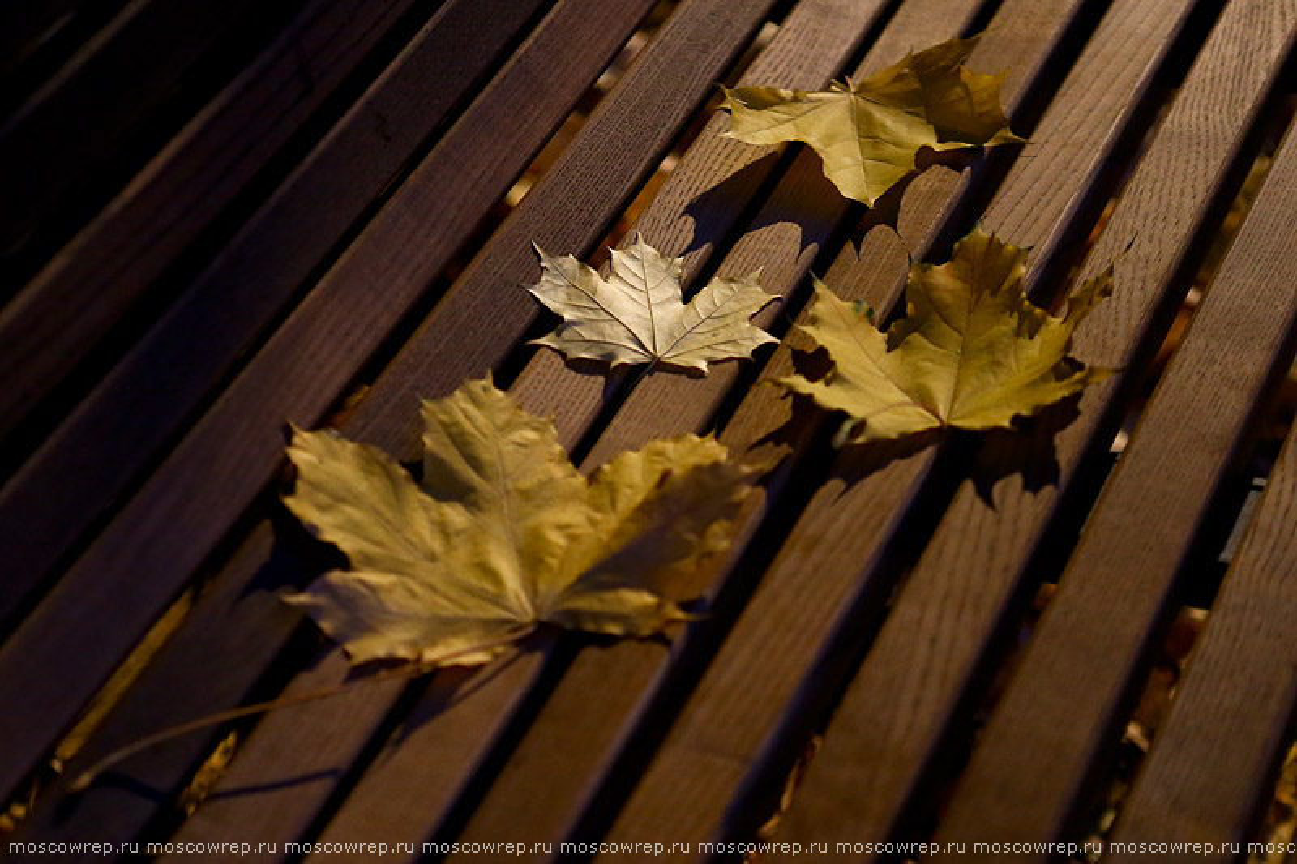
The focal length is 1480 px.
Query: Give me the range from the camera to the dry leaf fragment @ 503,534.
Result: ~54.7 cm
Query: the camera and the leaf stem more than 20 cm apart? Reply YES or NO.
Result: YES
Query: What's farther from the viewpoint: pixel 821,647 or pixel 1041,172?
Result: pixel 1041,172
